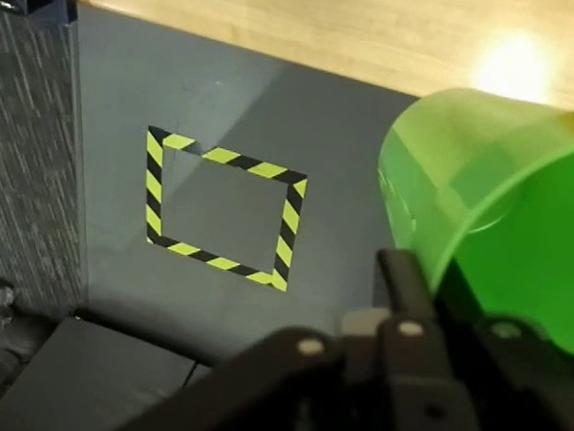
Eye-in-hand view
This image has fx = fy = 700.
- What is the depth value of the surface at (x=330, y=309) in m? Number only.
= 2.17
- Please determine whether the surface at (x=139, y=324) is closer to the camera than the surface at (x=159, y=148).
= no
- Next, the distance between the surface at (x=122, y=218) and the surface at (x=330, y=309). [m] Number only.
= 0.72
